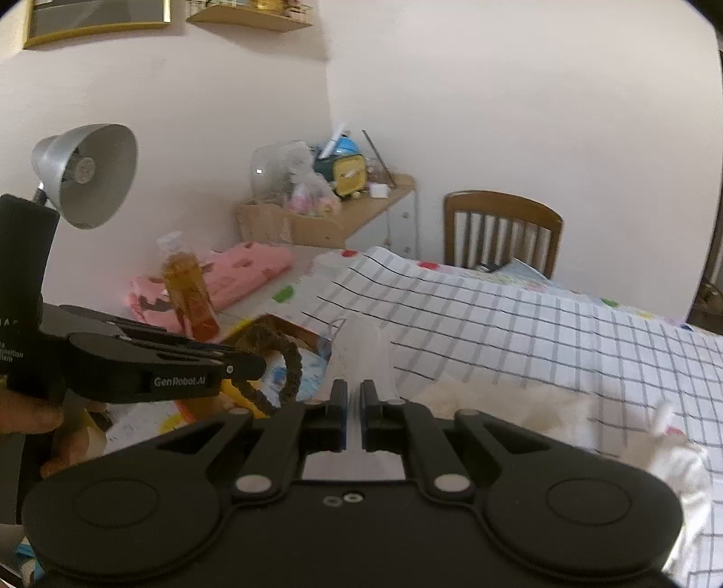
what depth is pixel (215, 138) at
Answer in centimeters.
Roughly 81.0 centimeters from the viewpoint.
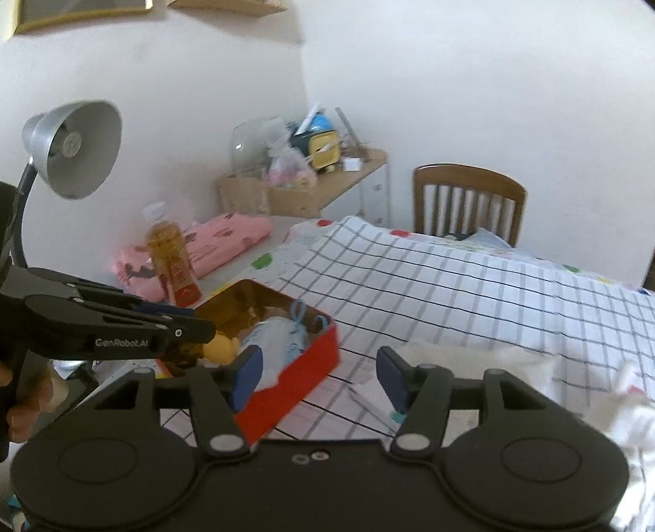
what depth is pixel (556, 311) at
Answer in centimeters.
Roughly 41.9 centimeters from the viewpoint.
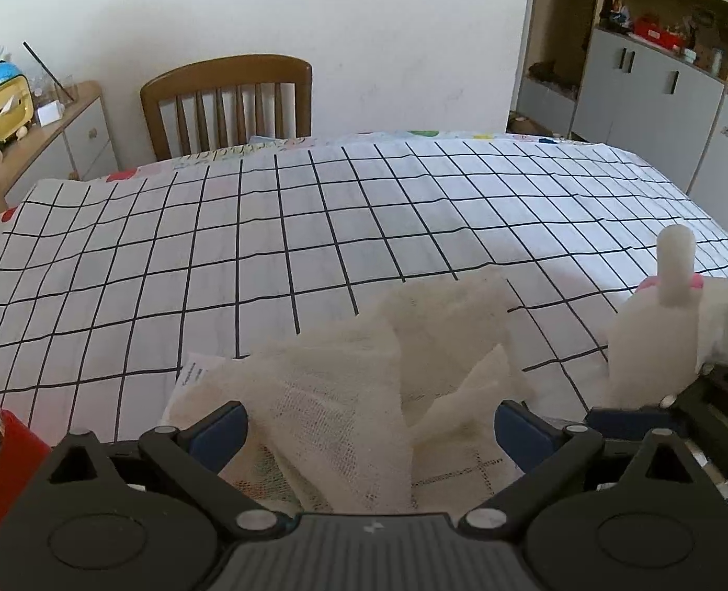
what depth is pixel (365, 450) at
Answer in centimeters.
Roughly 14.3 centimeters from the viewpoint.
